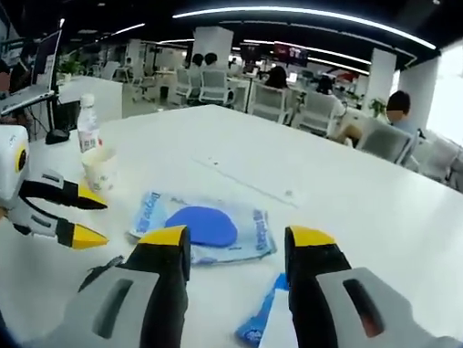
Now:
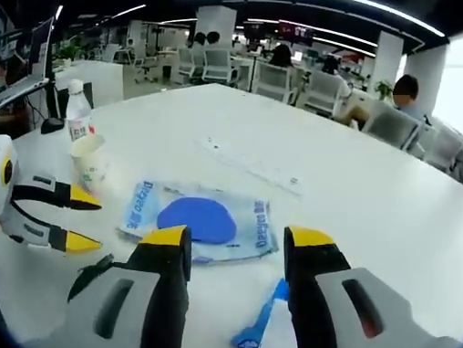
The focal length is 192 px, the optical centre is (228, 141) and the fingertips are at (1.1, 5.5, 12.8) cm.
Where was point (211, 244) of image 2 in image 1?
[215, 247]
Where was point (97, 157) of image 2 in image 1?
[105, 167]
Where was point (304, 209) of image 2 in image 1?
[301, 217]
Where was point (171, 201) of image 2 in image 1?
[177, 209]
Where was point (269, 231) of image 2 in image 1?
[267, 235]
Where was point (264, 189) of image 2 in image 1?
[262, 200]
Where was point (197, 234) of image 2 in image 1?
[200, 237]
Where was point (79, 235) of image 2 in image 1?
[86, 228]
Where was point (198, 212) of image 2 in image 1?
[202, 219]
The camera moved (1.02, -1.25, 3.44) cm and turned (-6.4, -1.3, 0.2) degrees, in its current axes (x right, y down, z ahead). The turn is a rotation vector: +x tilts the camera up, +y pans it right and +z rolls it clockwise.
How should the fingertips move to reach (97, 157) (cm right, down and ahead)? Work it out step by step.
Same point in image 1: (105, 167)
Lens distortion: too large to triangulate
Depth by eye: about 25.8 cm
Right of the camera: about -21.5 cm
Down from the camera: about 2.6 cm
From the fingertips = (right, down, depth) - fingertips = (-21.5, 2.6, 25.8) - (1.1, 5.5, 12.8) = (-22.6, -2.9, 13.0) cm
If I closed now, would that point be between the fingertips? no
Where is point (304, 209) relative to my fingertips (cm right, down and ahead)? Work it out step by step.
Same point in image 1: (301, 217)
Lens distortion: too large to triangulate
Depth by eye: about 31.3 cm
Right of the camera: about 13.7 cm
Down from the camera: about 12.4 cm
From the fingertips = (right, down, depth) - fingertips = (13.7, 12.4, 31.3) - (1.1, 5.5, 12.8) = (12.6, 6.9, 18.5) cm
If I closed now, would that point be between the fingertips? no
